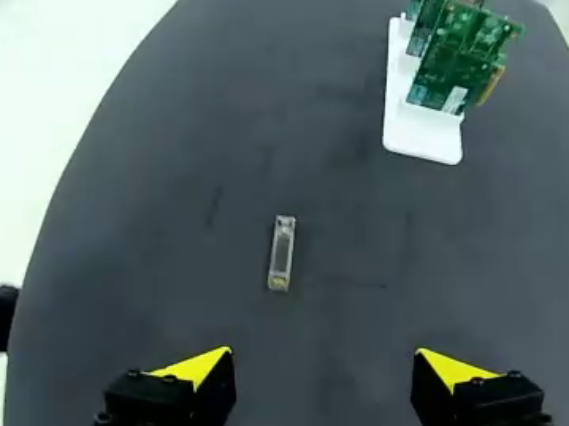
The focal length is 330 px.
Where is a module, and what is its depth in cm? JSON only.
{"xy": [281, 254], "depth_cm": 25.9}
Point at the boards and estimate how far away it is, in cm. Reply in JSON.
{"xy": [457, 35], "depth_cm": 20.6}
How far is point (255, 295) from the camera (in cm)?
24.8
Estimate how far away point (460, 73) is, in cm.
24.0
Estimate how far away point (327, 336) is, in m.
0.243
